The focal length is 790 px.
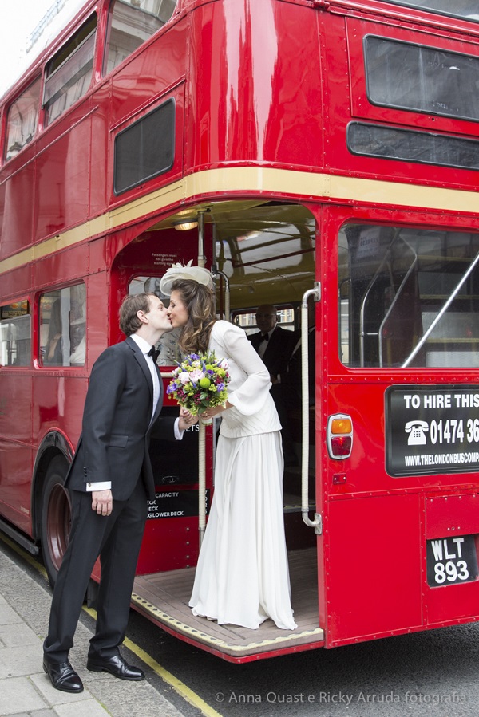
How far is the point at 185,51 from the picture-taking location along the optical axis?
4.03 metres

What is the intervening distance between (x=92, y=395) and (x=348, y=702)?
2.07m

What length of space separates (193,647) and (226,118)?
3.18m

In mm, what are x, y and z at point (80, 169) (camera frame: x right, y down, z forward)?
(-1093, -1298, 5414)

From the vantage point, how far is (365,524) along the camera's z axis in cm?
391

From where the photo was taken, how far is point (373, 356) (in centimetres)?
404

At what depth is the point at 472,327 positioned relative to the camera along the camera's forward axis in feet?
14.2

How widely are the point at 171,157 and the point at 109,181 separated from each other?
885 millimetres

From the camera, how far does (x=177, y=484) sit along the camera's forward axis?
5.05m

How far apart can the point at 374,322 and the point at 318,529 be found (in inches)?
42.7

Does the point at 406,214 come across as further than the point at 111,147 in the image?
No

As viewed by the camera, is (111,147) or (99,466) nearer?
(99,466)

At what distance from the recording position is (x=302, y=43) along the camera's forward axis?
387 cm

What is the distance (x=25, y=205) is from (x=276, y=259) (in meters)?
2.18

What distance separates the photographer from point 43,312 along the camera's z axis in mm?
6258

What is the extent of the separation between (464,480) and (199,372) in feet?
5.03

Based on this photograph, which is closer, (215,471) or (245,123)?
(245,123)

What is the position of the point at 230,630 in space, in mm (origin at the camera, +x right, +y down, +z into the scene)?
(-47, 1391, 4031)

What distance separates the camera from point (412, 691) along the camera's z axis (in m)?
4.22

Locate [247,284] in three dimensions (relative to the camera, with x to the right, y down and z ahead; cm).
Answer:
(7, -71, 750)

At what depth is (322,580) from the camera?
3828mm
